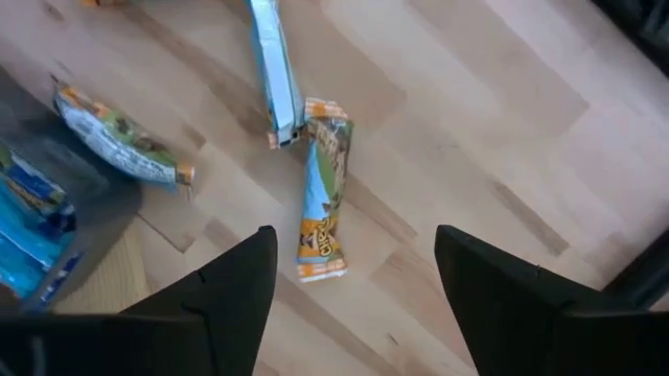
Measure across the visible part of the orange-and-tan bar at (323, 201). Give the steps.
Real size ≈ 13.6 cm
Opposite edges: (320, 279), (327, 100)
Apparent size = √((327 - 320)² + (279 - 100)²) = 179 px
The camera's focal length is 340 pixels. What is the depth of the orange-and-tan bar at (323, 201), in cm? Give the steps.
Depth = focal length · real size / apparent size = 340 · 13.6 / 179 = 25.8 cm
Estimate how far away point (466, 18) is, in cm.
25.4
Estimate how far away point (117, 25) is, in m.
0.262
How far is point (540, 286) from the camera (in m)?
0.068
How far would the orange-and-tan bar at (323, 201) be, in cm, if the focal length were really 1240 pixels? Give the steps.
Depth = focal length · real size / apparent size = 1240 · 13.6 / 179 = 94.2 cm
